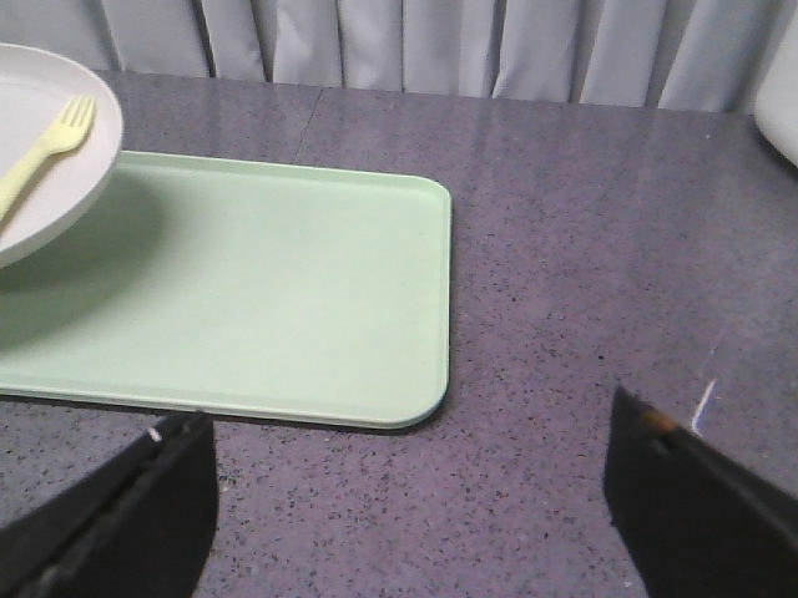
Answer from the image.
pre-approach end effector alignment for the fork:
left by 22.7 centimetres; up by 2.1 centimetres
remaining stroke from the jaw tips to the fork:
32.9 centimetres
